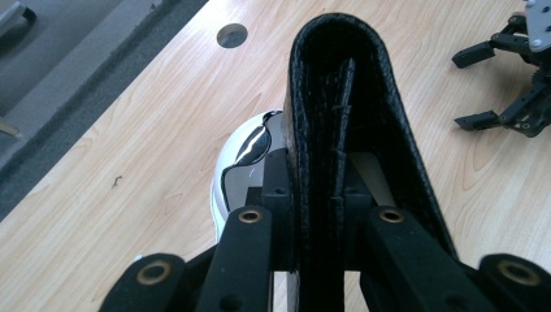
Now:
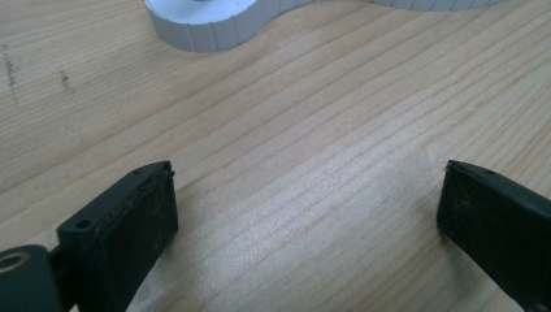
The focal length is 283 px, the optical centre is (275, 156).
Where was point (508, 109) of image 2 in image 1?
out of view
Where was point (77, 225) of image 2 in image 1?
on the gripper
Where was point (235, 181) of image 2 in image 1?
out of view
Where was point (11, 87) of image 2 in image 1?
out of view
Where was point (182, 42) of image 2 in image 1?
out of view
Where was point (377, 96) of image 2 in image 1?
out of view
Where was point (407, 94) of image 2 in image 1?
out of view
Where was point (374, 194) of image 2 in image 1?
out of view
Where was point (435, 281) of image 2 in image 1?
out of view
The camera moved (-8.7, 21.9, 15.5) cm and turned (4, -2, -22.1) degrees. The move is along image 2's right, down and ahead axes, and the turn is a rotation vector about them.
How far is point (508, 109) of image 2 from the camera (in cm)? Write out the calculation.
Same point in image 1: out of view, so can't triangulate
Depth ≈ 11.6 cm
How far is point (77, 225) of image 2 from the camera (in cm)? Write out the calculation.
Same point in image 1: it moves with the camera, so can't triangulate
Depth ≈ 5.5 cm
